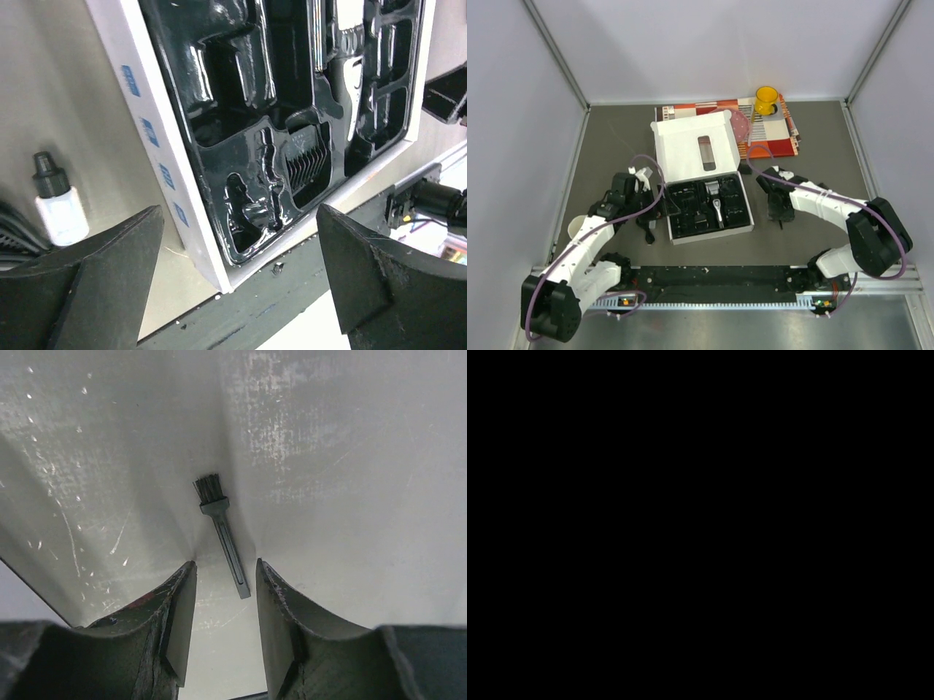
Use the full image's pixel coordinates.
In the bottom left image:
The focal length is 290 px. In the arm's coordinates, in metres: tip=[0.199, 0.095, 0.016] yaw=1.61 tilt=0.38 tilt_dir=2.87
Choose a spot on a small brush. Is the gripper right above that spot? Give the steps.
Small brush: at (222, 536)
Spot straight below the gripper: (225, 559)
Error right in the picture ≈ 0.000 m
Error up in the picture ≈ 0.015 m
Picture right, in the arm's axes = (cos(yaw), sin(yaw)) = (cos(1.61), sin(1.61)) = (-0.039, 0.999)
Picture up, in the arm's axes = (-sin(yaw), cos(yaw)) = (-0.999, -0.039)
Move = error right × picture right + error up × picture up = 0.000 × (-0.039, 0.999) + 0.015 × (-0.999, -0.039) = (-0.015, -0.001) m
Goal = tip + move = (0.199, 0.095) + (-0.015, -0.001) = (0.184, 0.094) m
Distance to move = √((-0.015)² + (-0.001)²) = 0.015 m
Lined up (within 0.02 m)? 0.015 < 0.02, so yes
